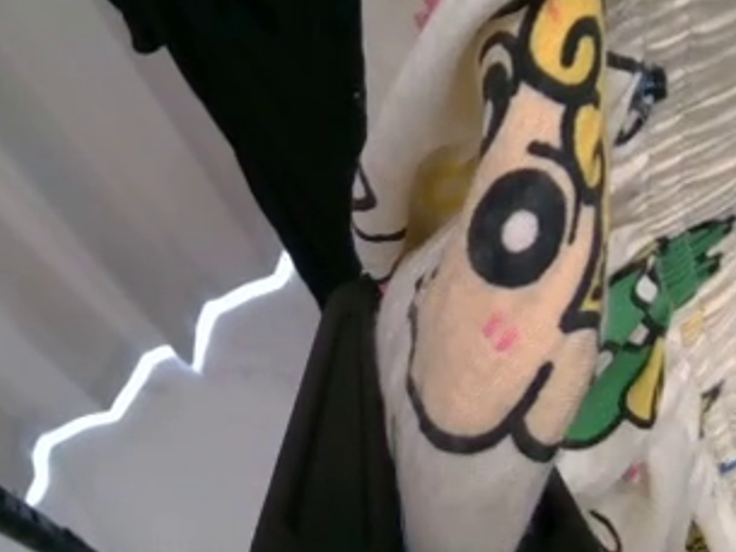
Q: Could you check if pixel <324, 85> is closer to the camera than 0.33 meters? Write 1 for yes and 0 for no.
A: 0
Q: which of pixel <215, 345> and pixel <37, 324> does the camera see from farther away
Reply in plain English.
A: Between pixel <215, 345> and pixel <37, 324>, the one lying at greater depth is pixel <215, 345>.
Q: What's the z-distance of pixel <121, 256> from the camera? Reply in plain English.
A: Pixel <121, 256> lies at roughly 1.38 meters from the camera.
Q: Need to know the nearer one: pixel <288, 343> or pixel <165, 550>. Reply in plain English.
A: In the comparison between pixel <288, 343> and pixel <165, 550>, the closer to the camera is pixel <165, 550>.
